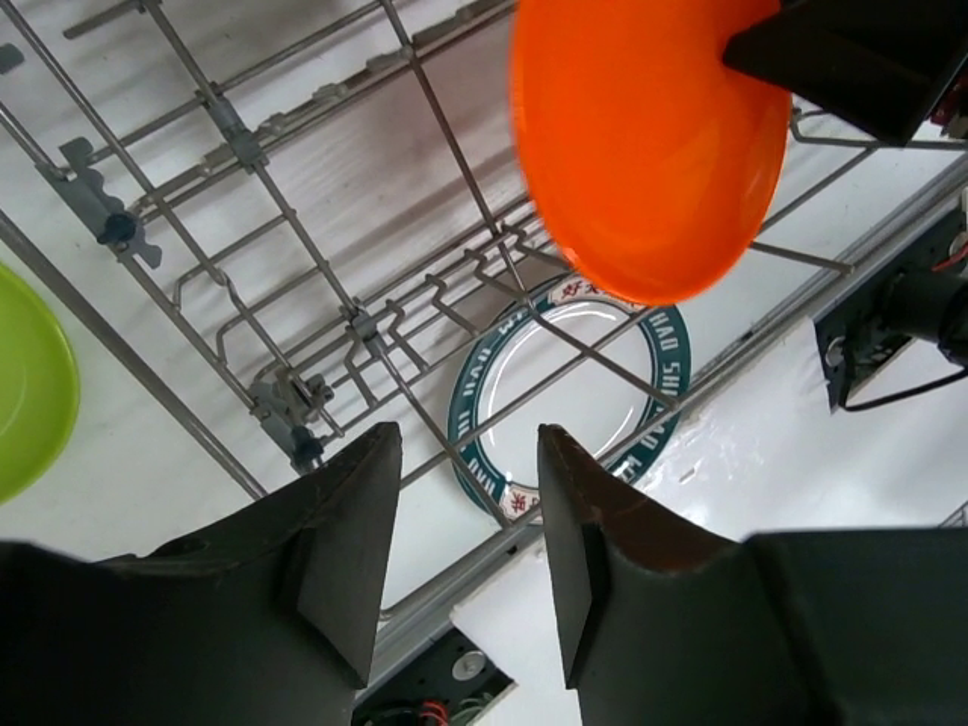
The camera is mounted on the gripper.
Compute the distance from the fingertips to the lime green plate at (38, 369). Answer in centimeters.
25.0 centimeters
Give the horizontal offset in the image from the fingertips to the orange plate at (651, 144). Answer in centimeters.
7.3 centimeters to the right
6 centimeters forward along the gripper axis — would that still leave it short of the orange plate at (651, 144)?
Yes
